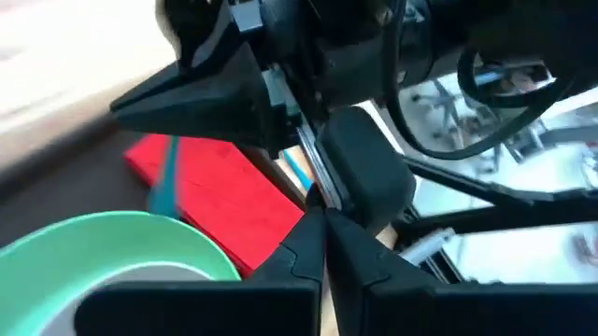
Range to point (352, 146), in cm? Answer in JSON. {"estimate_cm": 11.8}
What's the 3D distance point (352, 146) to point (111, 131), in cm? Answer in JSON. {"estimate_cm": 30.6}
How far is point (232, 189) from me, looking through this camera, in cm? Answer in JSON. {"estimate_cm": 39.5}
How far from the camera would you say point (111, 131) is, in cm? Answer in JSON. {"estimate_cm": 32.3}
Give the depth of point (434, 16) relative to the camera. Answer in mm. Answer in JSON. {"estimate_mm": 150}
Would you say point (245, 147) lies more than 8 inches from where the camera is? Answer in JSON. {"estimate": true}
